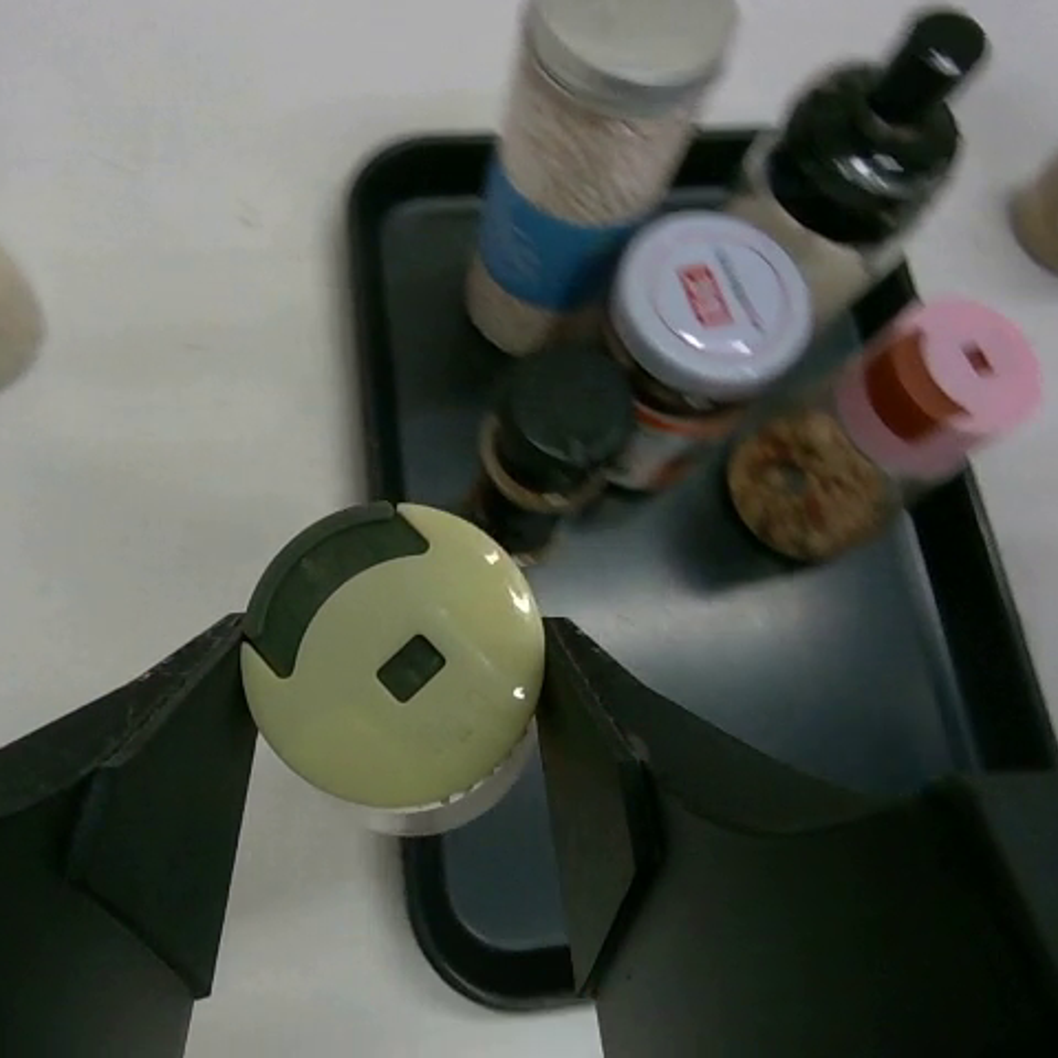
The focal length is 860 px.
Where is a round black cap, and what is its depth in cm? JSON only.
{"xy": [565, 402], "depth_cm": 24.3}
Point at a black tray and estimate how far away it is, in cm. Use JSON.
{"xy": [873, 671], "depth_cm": 33.6}
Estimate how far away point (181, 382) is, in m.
0.353
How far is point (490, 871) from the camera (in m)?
0.303
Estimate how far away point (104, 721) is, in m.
0.096
